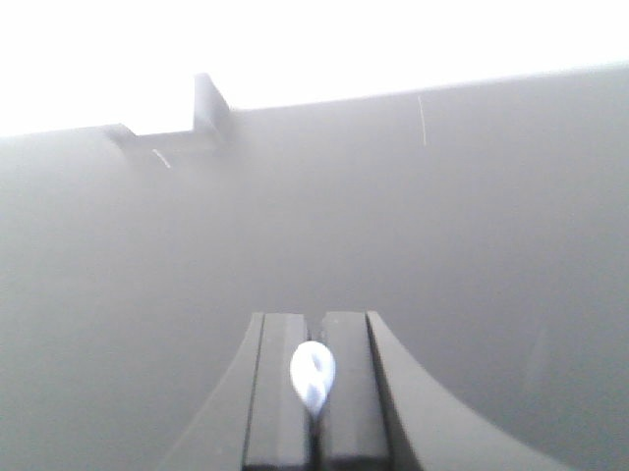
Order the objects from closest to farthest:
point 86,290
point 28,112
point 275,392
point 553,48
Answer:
point 275,392
point 86,290
point 553,48
point 28,112

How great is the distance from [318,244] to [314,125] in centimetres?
26.3

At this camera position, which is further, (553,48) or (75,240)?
(553,48)

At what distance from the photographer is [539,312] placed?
0.363 meters

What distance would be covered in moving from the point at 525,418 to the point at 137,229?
0.441 m

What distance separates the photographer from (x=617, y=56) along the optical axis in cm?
61.6

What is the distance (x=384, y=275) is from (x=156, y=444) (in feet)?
0.726

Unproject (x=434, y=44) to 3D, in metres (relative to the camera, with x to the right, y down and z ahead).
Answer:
(0.157, -0.230, 0.633)

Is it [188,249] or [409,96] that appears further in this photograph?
[409,96]

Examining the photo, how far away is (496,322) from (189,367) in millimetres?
245

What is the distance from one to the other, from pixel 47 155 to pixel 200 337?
1.645ft

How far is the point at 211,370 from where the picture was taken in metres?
0.393

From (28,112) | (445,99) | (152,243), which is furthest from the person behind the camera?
(28,112)

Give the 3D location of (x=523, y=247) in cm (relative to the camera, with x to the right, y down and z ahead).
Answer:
(17.9, 2.3, 41.8)

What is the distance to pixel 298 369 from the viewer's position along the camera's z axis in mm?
91

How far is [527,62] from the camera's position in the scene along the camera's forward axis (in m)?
0.637

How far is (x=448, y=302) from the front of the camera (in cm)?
38.3

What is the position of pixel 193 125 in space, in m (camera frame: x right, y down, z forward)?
(-0.171, -0.135, 0.685)

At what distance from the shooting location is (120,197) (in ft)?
2.064

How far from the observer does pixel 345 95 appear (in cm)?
69.1

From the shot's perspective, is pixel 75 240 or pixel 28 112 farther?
pixel 28 112

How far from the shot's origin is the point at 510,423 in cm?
30.8

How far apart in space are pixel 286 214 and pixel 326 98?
9.34 inches
